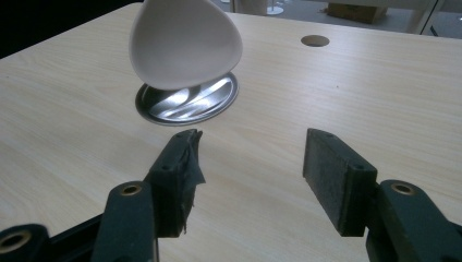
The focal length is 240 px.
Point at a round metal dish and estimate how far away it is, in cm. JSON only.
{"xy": [187, 98], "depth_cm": 32.5}
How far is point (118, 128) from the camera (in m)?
0.302
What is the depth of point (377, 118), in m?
0.276
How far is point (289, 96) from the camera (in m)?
0.319
